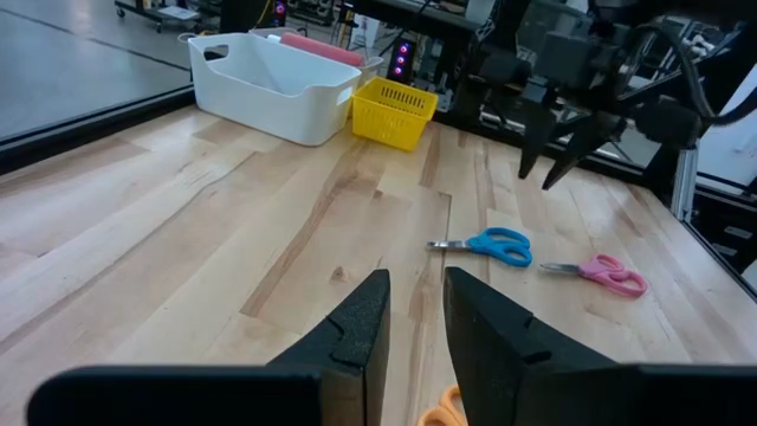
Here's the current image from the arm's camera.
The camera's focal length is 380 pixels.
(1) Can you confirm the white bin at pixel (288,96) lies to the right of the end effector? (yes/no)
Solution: No
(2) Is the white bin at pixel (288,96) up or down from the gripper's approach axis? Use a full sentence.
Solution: To aim directly at the white bin at pixel (288,96), the end effector must shift, in its own frame, up.
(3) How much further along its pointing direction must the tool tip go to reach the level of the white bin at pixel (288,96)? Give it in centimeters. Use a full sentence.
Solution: In the pointing direction, the distance still to close between the jaws and the white bin at pixel (288,96) is 37.2 centimeters.
